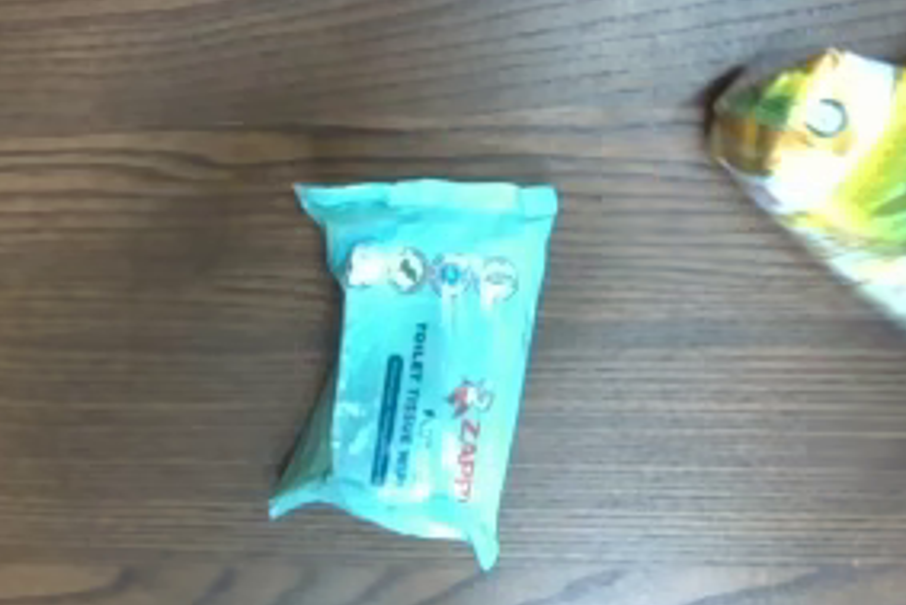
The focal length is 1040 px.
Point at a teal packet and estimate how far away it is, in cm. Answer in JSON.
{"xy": [436, 244], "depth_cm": 33.9}
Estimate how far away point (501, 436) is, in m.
0.35
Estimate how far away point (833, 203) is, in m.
0.29
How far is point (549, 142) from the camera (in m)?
0.35
